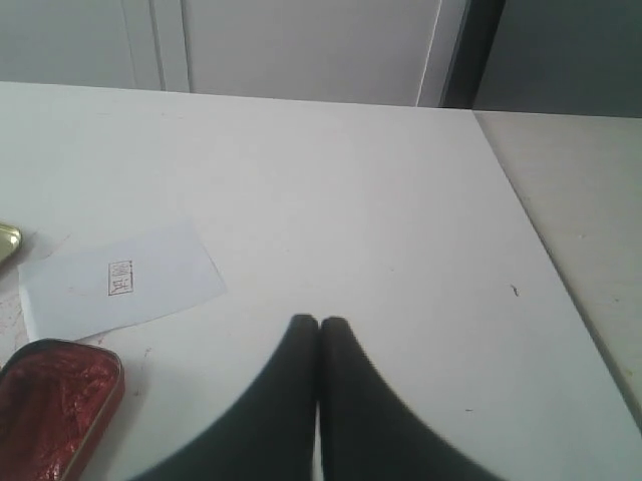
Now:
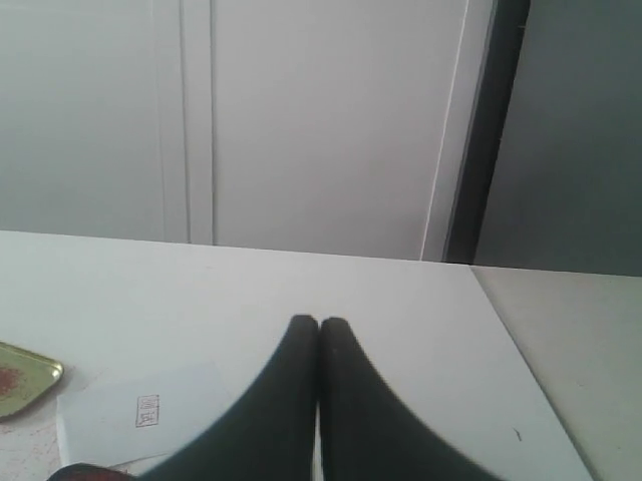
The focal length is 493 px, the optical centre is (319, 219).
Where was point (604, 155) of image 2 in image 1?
out of view
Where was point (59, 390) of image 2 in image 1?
[20, 258]
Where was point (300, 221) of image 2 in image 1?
[284, 62]
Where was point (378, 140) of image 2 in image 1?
out of view
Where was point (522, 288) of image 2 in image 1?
[528, 134]
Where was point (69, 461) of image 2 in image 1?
[36, 335]
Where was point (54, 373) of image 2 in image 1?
[12, 240]
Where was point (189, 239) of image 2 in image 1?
[161, 85]
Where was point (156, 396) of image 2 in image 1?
[129, 262]
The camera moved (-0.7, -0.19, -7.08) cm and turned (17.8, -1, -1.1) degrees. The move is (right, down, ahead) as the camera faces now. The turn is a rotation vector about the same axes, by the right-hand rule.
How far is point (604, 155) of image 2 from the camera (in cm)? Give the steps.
Match in image 1: out of view, so can't triangulate
Estimated depth: about 93.4 cm
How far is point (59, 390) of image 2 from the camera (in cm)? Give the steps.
Match in image 1: (20, 258)
Lens distortion: small
Without the rotation = (20, 258) rotated by (-17.8, 1, 1.1) degrees = (8, 414)
Shift in x = 8 - 59 = -51 px
Pixels from centre = 8 - 319 = -311 px
Depth = (focal length * move right - pixels from centre * move ahead) / shift = (493 * (-0.7) - (-311) * (-7.08)) / (-51) = (-345.1 - 2201.88) / (-51) = -2546.98 / (-51) = 49.9 cm
